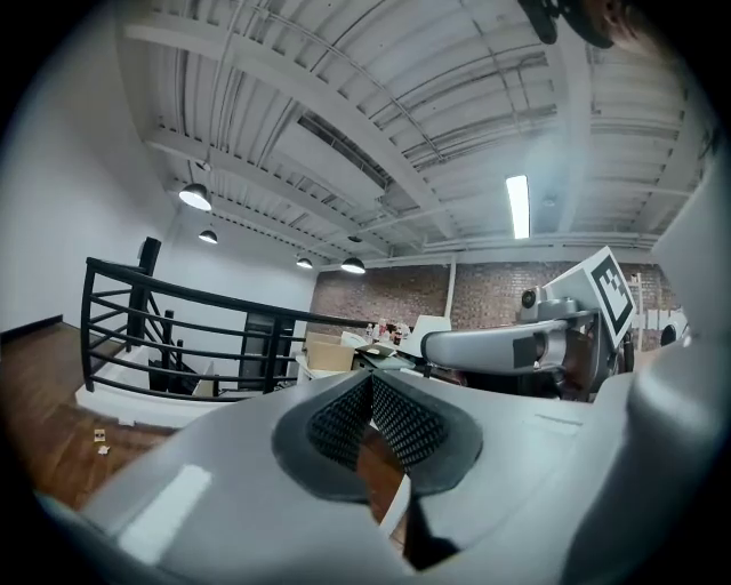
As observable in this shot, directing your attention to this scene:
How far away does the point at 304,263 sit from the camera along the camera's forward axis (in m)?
5.325

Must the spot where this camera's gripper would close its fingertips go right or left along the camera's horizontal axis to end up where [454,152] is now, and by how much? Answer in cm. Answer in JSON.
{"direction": "right", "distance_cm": 101.8}

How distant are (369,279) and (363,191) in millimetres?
3075

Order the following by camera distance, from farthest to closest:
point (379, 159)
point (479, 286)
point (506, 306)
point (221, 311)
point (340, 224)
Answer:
point (221, 311)
point (340, 224)
point (479, 286)
point (506, 306)
point (379, 159)

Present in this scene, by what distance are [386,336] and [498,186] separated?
2.452m

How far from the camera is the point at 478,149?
1397 mm

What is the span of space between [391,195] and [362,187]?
0.721 m

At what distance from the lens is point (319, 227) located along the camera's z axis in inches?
172.69

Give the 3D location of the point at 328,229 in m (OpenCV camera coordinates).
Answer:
(-0.998, -1.570, 4.401)

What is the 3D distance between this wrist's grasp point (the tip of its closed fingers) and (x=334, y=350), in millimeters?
766

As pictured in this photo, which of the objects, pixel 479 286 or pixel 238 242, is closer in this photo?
pixel 479 286

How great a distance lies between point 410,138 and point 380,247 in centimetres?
290.0

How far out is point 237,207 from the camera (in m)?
3.497

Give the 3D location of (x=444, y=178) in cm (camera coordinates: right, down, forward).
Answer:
(107.8, -149.2, 200.4)

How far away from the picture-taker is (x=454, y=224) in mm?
2937

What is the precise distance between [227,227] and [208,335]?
3604mm

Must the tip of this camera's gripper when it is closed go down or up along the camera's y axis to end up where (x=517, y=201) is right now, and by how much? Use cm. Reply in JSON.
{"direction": "up", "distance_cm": 92.8}

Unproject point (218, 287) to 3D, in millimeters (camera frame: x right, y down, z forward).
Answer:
(-4789, -18, 4617)

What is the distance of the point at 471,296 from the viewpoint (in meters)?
2.984

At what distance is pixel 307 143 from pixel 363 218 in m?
2.166

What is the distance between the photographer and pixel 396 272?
4392 mm

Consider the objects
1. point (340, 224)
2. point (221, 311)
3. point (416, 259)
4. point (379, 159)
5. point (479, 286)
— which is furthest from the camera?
point (221, 311)

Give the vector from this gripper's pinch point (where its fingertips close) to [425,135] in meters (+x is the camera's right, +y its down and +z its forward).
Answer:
(0.624, -1.675, 1.309)

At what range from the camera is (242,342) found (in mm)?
5237

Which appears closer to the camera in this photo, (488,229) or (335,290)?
(488,229)

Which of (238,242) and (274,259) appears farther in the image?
(274,259)

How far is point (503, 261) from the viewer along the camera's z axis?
2670 millimetres
